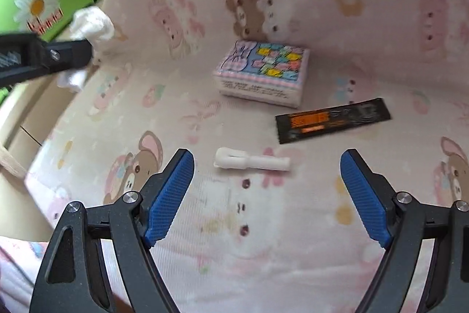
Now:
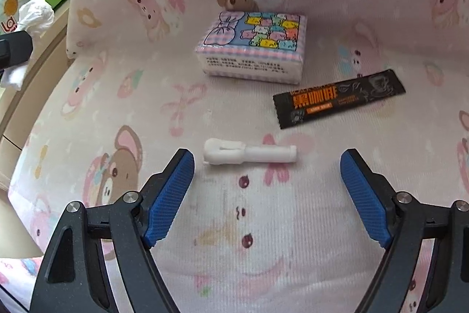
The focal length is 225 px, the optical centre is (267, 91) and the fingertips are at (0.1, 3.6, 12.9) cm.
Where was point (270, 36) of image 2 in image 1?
[277, 66]
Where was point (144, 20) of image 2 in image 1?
[167, 40]
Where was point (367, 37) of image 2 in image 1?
[361, 69]
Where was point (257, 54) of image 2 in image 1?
[264, 81]
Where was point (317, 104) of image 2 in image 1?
[311, 125]
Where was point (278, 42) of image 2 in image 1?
[283, 72]
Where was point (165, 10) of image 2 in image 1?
[187, 33]
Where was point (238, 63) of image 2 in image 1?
[249, 87]
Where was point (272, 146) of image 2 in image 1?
[271, 157]
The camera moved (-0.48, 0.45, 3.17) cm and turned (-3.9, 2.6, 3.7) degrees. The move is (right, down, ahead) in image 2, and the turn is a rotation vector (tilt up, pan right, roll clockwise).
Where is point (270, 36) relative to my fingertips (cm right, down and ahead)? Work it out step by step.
In image 1: (277, 66)
Lens distortion: too large to triangulate
Estimated depth ≈ 14.8 cm
Right of the camera = (x - centre x) × depth / focal length = (270 - 267) × 14.8 / 225 = 0.2 cm
Down from the camera = (y - centre y) × depth / focal length = (36 - 91) × 14.8 / 225 = -3.6 cm
From the fingertips = (right, down, depth) - fingertips = (0.2, -3.6, 14.8) - (0.1, 3.6, 12.9) = (0.1, -7.2, 1.9) cm
Between the fingers? no
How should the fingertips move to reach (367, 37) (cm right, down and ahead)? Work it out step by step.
In image 1: (361, 69)
Lens distortion: too large to triangulate
Estimated depth ≈ 17.2 cm
Right of the camera ≈ 8.4 cm
Down from the camera ≈ -4.6 cm
From the fingertips = (right, down, depth) - fingertips = (8.4, -4.6, 17.2) - (0.1, 3.6, 12.9) = (8.3, -8.2, 4.3) cm
Between the fingers? no
